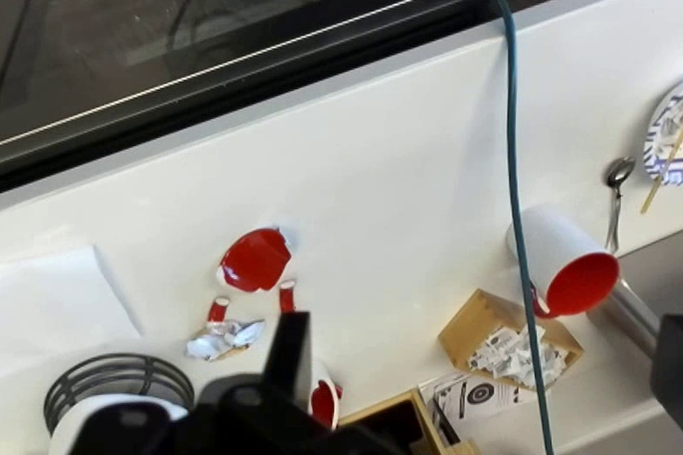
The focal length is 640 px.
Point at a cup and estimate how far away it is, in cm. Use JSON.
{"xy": [575, 269], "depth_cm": 70.9}
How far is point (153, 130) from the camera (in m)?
0.639
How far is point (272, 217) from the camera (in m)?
0.666
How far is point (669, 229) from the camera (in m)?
0.869
